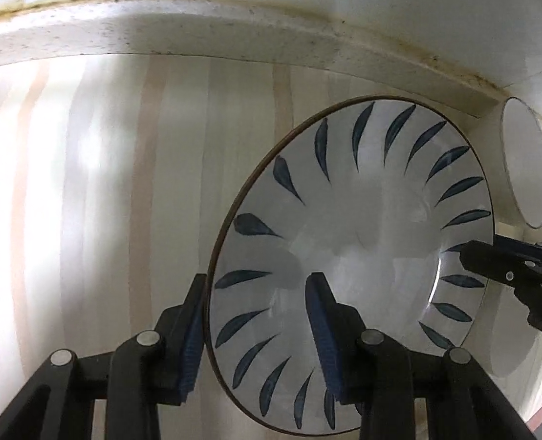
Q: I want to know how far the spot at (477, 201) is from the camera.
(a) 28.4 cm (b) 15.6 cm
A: b
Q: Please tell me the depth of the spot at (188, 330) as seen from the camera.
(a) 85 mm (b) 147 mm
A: a
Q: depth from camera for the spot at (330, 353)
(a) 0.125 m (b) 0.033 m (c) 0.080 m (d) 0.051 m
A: c
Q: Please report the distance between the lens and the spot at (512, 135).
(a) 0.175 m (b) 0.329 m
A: a
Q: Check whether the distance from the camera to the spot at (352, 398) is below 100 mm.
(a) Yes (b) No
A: a
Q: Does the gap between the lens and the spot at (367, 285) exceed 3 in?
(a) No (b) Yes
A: b
